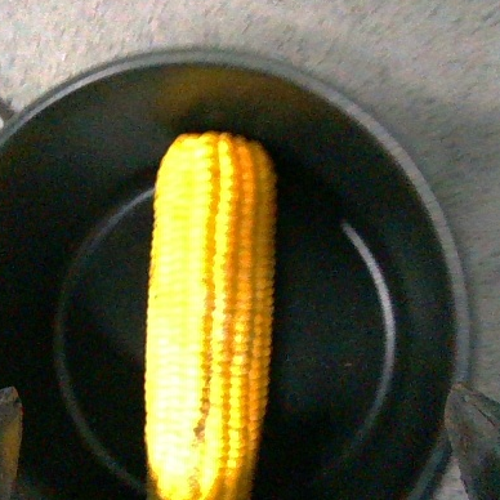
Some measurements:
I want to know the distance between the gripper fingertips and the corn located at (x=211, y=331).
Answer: 8.1 cm
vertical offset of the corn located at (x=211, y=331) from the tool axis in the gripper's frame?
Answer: down by 3.6 cm
